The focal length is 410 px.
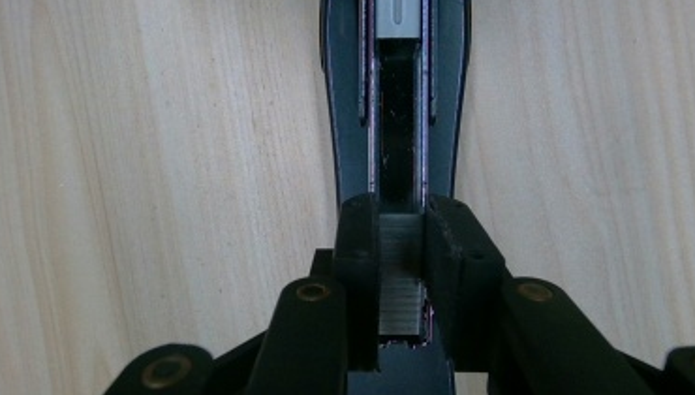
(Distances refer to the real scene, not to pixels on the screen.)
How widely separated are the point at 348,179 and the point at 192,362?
0.296 ft

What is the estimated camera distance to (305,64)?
0.158 m

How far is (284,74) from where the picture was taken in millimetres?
159

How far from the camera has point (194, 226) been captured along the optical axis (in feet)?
0.538

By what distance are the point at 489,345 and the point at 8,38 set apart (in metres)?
0.207

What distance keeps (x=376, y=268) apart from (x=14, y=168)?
0.171 metres

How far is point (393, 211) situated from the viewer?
0.104m

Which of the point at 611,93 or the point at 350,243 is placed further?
the point at 611,93

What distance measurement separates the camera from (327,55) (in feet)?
0.466

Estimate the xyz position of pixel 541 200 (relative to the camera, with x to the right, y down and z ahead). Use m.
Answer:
(0.074, 0.001, 0.152)

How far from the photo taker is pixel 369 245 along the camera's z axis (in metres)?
0.079

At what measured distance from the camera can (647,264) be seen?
149 mm

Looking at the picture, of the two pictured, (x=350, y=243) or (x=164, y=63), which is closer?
(x=350, y=243)

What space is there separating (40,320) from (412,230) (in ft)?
0.540

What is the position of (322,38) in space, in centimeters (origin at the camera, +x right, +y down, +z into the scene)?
(-0.9, -5.6, 14.5)

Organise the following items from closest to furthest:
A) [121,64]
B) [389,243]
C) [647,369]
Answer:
[647,369]
[389,243]
[121,64]

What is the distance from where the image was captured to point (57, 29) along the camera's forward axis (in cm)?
16.7

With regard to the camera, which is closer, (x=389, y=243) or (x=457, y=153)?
(x=389, y=243)

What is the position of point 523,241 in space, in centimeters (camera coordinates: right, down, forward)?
(6.7, 1.7, 15.3)

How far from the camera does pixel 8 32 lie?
0.169m

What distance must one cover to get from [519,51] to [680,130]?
0.221 ft

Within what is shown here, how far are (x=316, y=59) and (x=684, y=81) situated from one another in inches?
5.45

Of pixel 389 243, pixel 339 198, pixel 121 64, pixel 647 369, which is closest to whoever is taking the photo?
pixel 647 369
